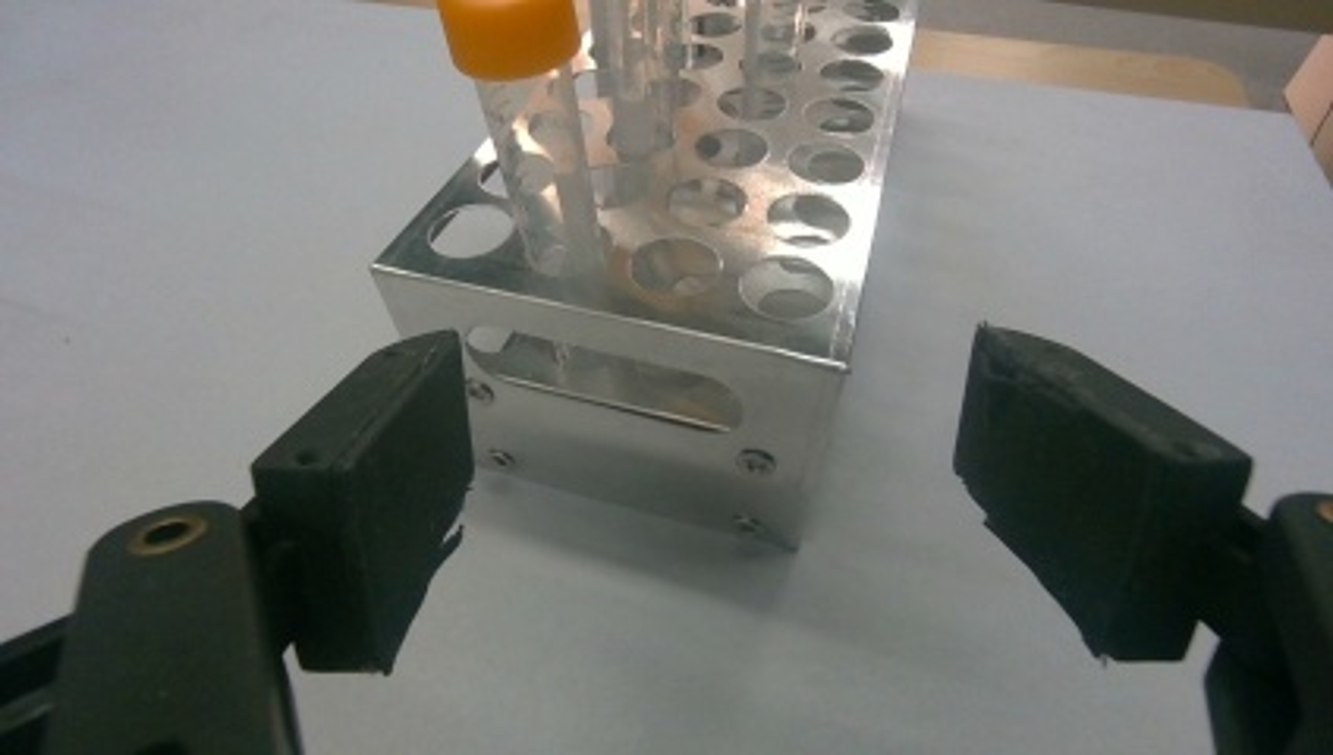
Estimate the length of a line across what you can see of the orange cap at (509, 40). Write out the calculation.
Actual span ≈ 2.0 cm
Endpoints: (448, 40), (580, 40)
Apparent span = 580 − 448 = 132 px
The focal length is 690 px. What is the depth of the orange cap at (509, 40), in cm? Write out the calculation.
Distance from the camera = focal length × actual span ÷ apparent span = 690 × 2.0 ÷ 132 = 10.5 cm
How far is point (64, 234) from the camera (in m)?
0.28
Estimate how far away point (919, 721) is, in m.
0.15
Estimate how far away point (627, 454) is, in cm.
16.7
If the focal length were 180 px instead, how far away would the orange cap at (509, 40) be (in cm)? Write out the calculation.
Distance from the camera = focal length × actual span ÷ apparent span = 180 × 2.0 ÷ 132 = 2.7 cm
